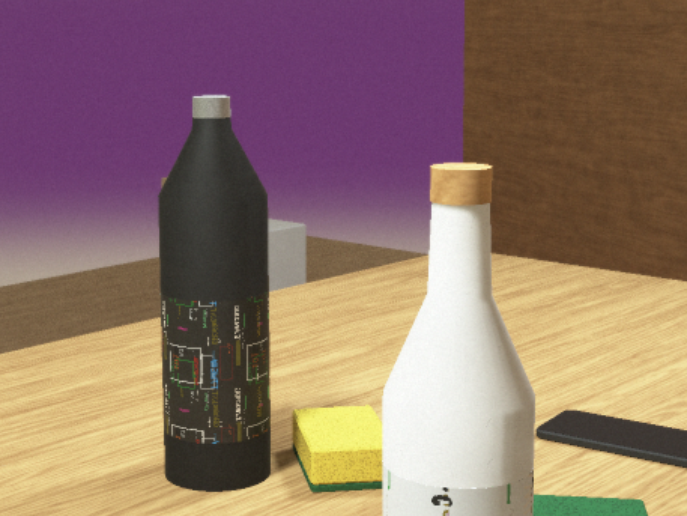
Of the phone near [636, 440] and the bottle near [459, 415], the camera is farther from the phone.
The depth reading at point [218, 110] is 1002 mm.
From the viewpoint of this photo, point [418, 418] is 628 mm away.
